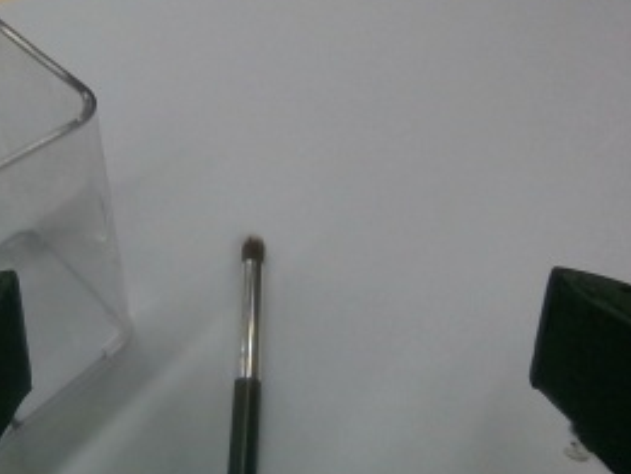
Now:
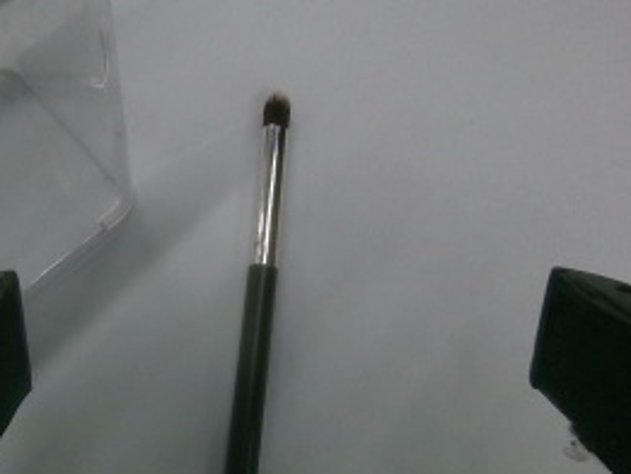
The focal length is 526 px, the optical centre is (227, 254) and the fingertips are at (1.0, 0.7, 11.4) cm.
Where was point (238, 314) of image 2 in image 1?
[227, 423]
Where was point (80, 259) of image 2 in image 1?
[84, 384]
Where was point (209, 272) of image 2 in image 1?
[198, 389]
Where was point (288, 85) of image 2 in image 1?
[264, 229]
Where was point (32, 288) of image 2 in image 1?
[40, 410]
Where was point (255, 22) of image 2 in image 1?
[232, 184]
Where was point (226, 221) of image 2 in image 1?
[212, 344]
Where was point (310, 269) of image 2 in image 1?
[292, 381]
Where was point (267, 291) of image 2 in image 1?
[251, 401]
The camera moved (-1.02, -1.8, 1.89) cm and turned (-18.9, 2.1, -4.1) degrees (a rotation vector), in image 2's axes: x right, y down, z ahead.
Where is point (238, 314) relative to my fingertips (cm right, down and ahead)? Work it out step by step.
In image 1: (227, 423)
Lens distortion: small
With the camera's turn undone = (227, 423) rotated by (18.9, -2.1, 4.1) degrees = (203, 243)
Parallax in y = 243 − 314 = -71 px
Pixels from centre = 243 − 254 = -11 px
Depth = (focal length × move down − pixels from centre × move ahead) ÷ parallax = (526 × (-1.8) − (-11) × 1.89) ÷ (-71) = (-946.8 − (-20.79)) ÷ (-71) = -926.01 ÷ (-71) = 13.0 cm
Right of the camera = (x − centre x) × depth ÷ focal length = (238 − 227) × 13.0 ÷ 526 = 0.3 cm
Down from the camera = (y − centre y) × depth ÷ focal length = (314 − 254) × 13.0 ÷ 526 = 1.5 cm
From the fingertips = (right, down, depth) − fingertips = (0.3, 1.5, 13.0) − (1.0, 0.7, 11.4) = (-0.7, 0.8, 1.6) cm
Would the fingertips close on that exact spot? maybe
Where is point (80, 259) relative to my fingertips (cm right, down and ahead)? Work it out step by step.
In image 1: (84, 384)
Lens distortion: small
With the camera's turn undone = (84, 384) rotated by (18.9, -2.1, 4.1) degrees = (64, 197)
Parallax in y = 197 − 259 = -62 px
Pixels from centre = 197 − 254 = -57 px
Depth = (focal length × move down − pixels from centre × move ahead) ÷ parallax = (526 × (-1.8) − (-57) × 1.89) ÷ (-62) = (-946.8 − (-107.73)) ÷ (-62) = -839.07 ÷ (-62) = 13.5 cm
Right of the camera = (x − centre x) × depth ÷ focal length = (80 − 227) × 13.5 ÷ 526 = -3.8 cm
Down from the camera = (y − centre y) × depth ÷ focal length = (259 − 254) × 13.5 ÷ 526 = 0.1 cm
From the fingertips = (right, down, depth) − fingertips = (-3.8, 0.1, 13.5) − (1.0, 0.7, 11.4) = (-4.8, -0.6, 2.1) cm
Would the fingertips close on that exact spot? no
